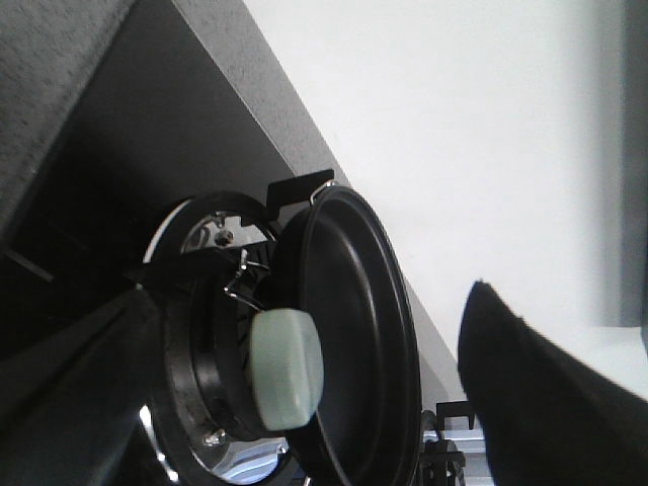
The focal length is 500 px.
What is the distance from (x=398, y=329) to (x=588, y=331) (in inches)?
23.85

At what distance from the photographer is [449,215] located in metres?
0.602

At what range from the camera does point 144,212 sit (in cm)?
25.7

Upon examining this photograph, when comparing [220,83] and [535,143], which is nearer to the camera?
[220,83]

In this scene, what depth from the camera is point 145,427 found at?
0.715 ft

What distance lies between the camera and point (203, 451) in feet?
0.793

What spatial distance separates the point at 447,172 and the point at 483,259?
7.20 inches

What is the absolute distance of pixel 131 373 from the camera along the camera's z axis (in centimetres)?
9.3

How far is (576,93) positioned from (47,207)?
432 millimetres

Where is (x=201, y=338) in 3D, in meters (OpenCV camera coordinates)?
(-0.060, 0.058, 0.243)

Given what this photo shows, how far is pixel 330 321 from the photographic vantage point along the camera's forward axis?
28.6 cm

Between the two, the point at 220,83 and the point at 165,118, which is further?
the point at 220,83

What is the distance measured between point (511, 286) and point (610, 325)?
0.202 meters

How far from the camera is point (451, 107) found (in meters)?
0.474

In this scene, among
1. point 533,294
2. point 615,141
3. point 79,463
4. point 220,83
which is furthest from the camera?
point 533,294

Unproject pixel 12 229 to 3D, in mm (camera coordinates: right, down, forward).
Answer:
(-119, 3, 191)

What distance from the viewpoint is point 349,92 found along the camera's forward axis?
0.472 m

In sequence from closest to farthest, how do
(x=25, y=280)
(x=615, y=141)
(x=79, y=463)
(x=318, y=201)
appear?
(x=79, y=463), (x=25, y=280), (x=318, y=201), (x=615, y=141)

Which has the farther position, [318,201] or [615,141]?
[615,141]

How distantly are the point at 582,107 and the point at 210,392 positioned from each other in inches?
16.15

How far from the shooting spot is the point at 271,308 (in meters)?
0.204

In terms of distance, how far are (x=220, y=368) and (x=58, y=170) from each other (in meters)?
0.115

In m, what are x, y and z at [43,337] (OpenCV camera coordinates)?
(-0.109, 0.045, 0.193)
